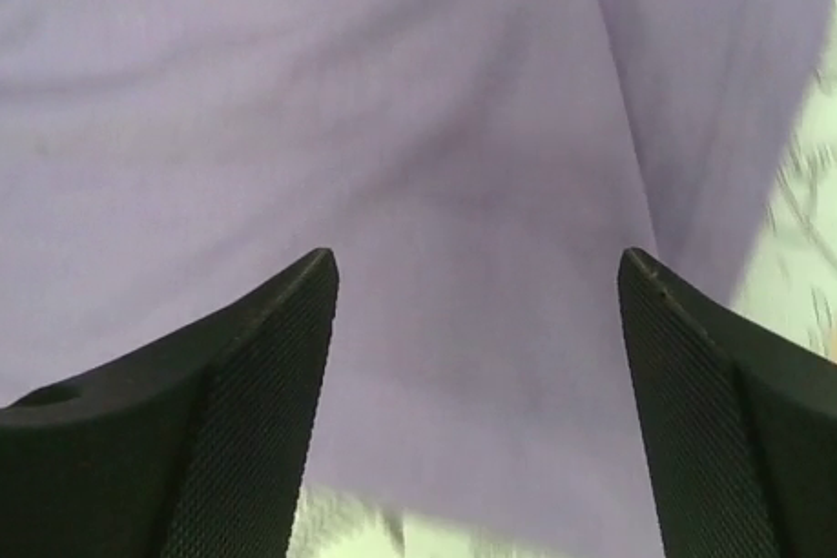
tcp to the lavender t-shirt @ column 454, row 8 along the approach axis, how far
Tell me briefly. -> Looks like 3.5 inches.
